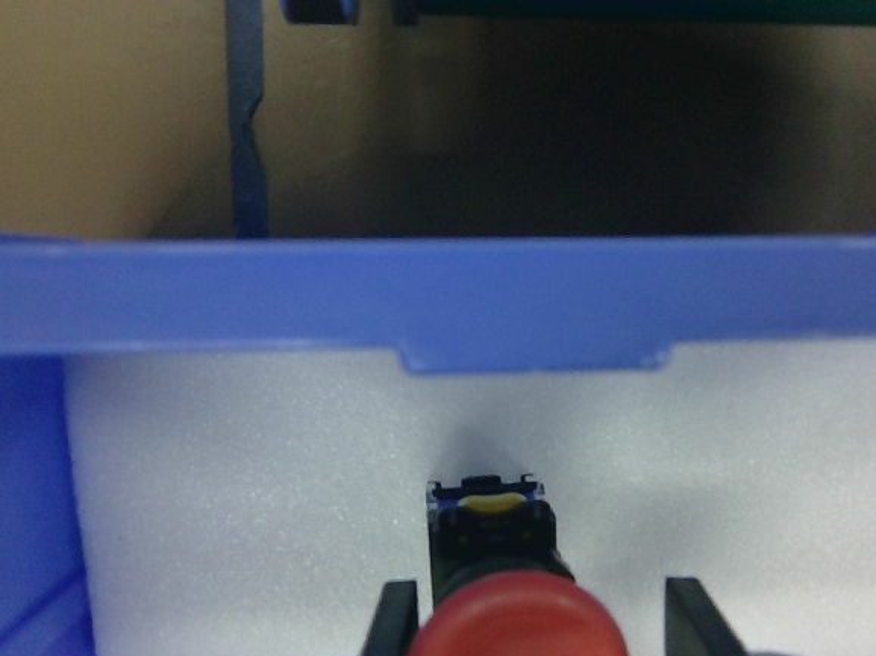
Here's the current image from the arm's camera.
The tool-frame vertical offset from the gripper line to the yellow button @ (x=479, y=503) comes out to 26 mm up.
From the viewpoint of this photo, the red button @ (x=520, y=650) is 128 mm away.
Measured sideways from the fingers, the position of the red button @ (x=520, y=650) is 6 mm left.
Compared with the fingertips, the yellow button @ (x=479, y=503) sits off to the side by 14 mm left.
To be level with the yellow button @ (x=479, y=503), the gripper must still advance 7 mm.
